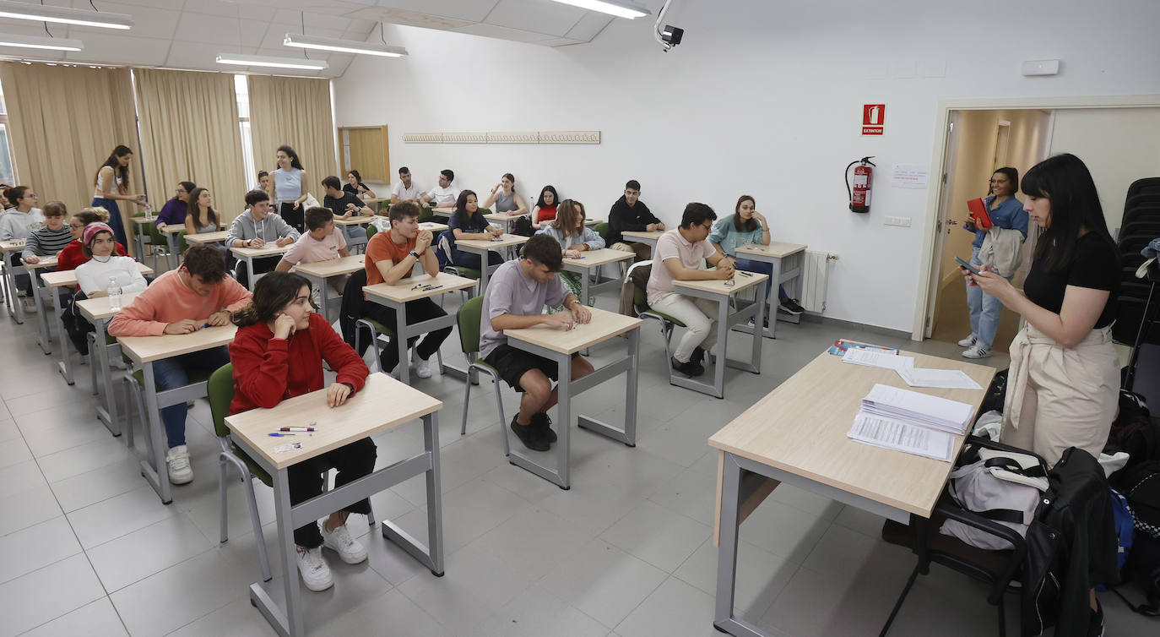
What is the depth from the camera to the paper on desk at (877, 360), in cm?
289.7
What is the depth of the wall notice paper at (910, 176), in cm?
560.9
